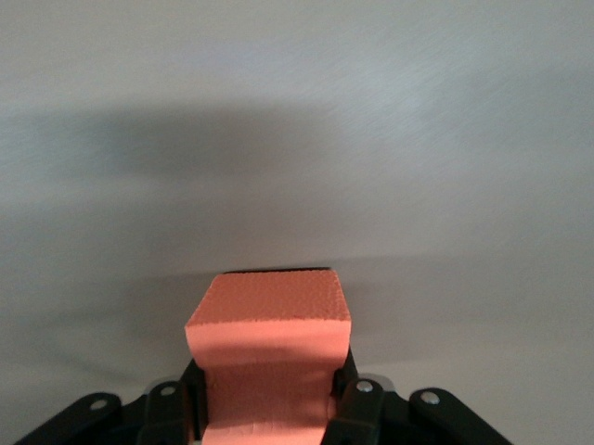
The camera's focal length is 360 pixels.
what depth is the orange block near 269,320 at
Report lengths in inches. Estimated at 4.8 in.
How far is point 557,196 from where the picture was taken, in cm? It's roughly 17.2 cm from the lens.
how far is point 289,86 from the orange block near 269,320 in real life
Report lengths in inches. roughly 3.9 in
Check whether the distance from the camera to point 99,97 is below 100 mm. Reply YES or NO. NO
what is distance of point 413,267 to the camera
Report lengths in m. About 0.180 m.
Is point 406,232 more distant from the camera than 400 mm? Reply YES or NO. NO
